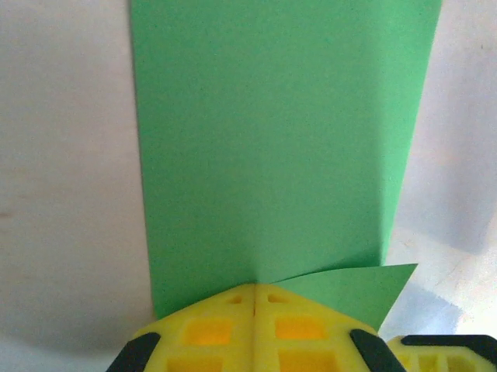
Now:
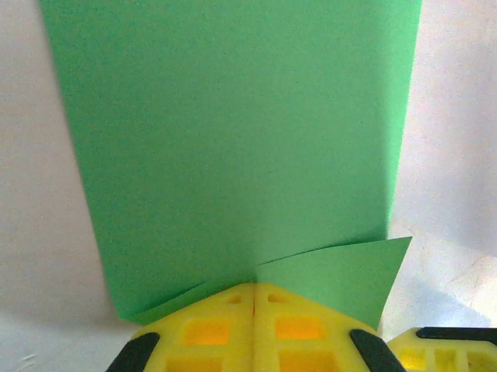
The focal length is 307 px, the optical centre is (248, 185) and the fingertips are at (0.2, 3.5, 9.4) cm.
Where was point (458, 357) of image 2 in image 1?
[439, 362]
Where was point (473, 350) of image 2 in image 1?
[452, 355]
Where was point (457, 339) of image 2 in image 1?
[438, 345]
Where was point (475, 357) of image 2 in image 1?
[454, 362]
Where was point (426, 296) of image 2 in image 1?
[416, 301]
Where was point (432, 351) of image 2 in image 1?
[416, 357]
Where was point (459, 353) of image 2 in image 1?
[440, 359]
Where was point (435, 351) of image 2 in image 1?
[418, 357]
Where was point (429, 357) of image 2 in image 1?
[414, 363]
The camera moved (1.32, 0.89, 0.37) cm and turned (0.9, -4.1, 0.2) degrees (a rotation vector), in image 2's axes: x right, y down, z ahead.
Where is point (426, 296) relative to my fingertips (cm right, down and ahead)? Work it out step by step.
In image 1: (416, 301)
Lens distortion: small
Without the rotation = (416, 301) rotated by (-0.9, 4.1, -0.2) degrees = (447, 311)
Disparity in x = 447 - 426 = 21 px
Pixels from centre = 447 - 248 = 199 px
Depth = (focal length * move right - pixels from centre * move ahead) / disparity = (307 * 1.32 - 199 * 0.37) / 21 = (405.24 - 73.63) / 21 = 331.61 / 21 = 15.8 cm
Right of the camera: about 9.3 cm
Down from the camera: about 5.8 cm
From the fingertips = (right, down, depth) - fingertips = (9.3, 5.8, 15.8) - (0.2, 3.5, 9.4) = (9.1, 2.3, 6.4) cm
If I closed now, would that point be between the fingertips? no
